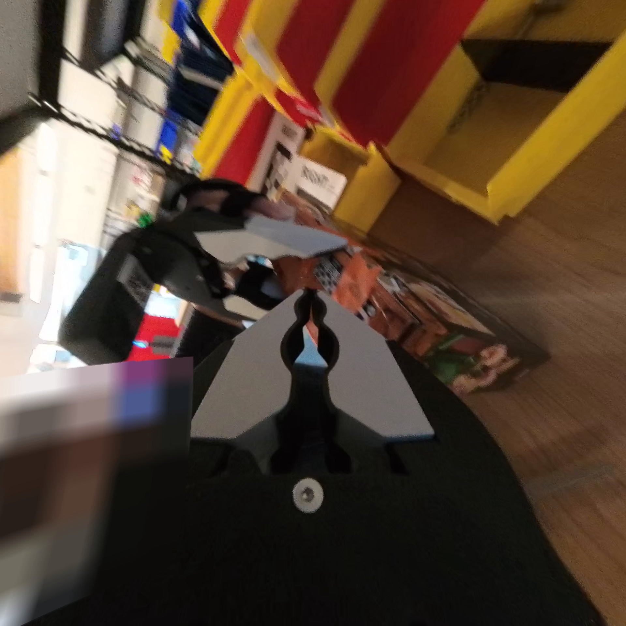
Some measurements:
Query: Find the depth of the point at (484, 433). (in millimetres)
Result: 65 mm
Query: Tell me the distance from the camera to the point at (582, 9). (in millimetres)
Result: 304 mm
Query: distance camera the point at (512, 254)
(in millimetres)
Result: 319 mm
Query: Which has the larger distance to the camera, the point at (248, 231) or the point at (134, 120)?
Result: the point at (134, 120)
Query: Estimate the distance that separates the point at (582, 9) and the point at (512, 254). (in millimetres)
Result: 290 mm
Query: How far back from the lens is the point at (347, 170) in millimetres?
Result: 567 mm
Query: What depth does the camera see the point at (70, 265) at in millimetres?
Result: 4438 mm
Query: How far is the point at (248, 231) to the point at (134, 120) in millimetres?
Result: 5749 mm
